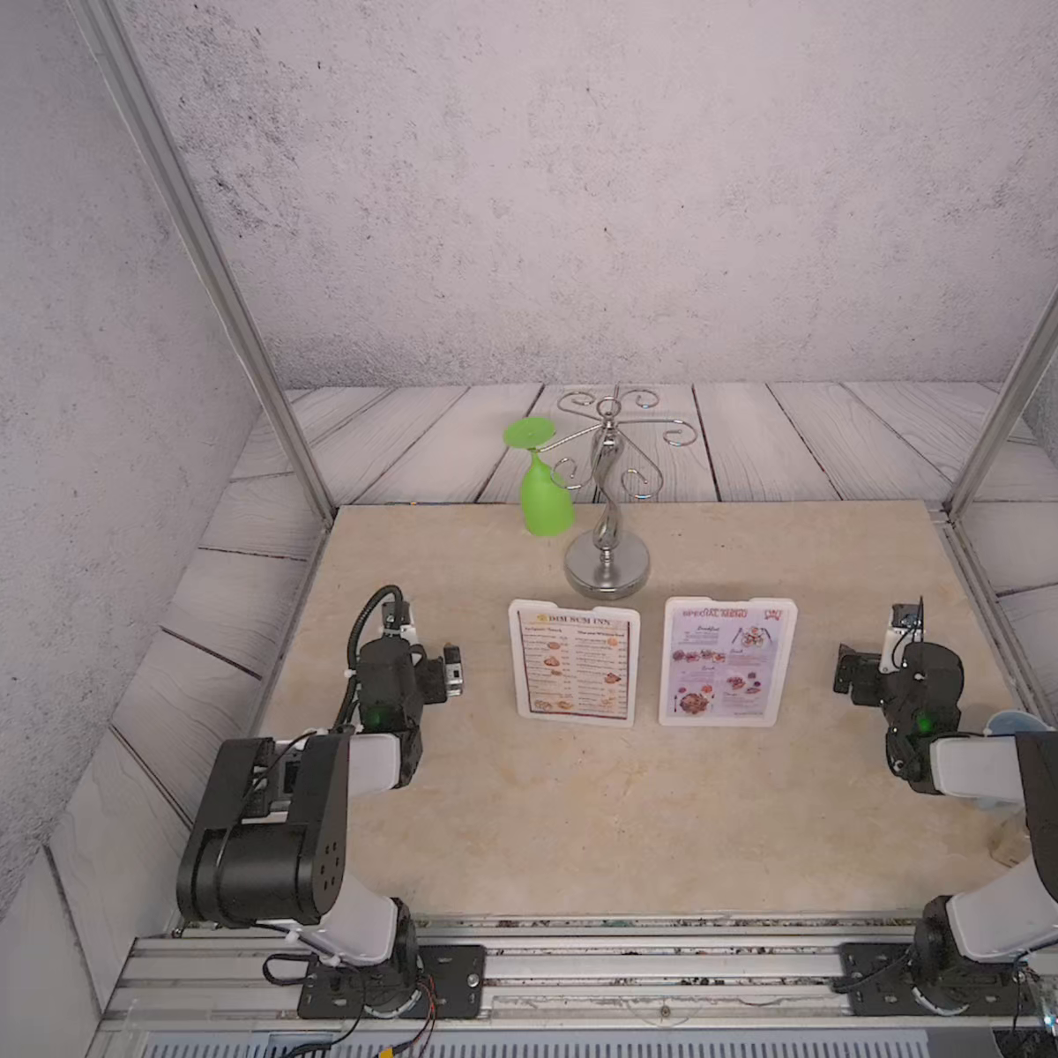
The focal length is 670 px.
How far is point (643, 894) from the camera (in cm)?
81.4
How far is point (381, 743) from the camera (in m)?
0.662
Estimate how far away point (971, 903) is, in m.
0.628
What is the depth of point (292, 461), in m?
1.148
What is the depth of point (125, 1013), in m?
0.731
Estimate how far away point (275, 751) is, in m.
0.525
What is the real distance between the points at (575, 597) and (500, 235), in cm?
55.3
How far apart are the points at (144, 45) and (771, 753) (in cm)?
114.0
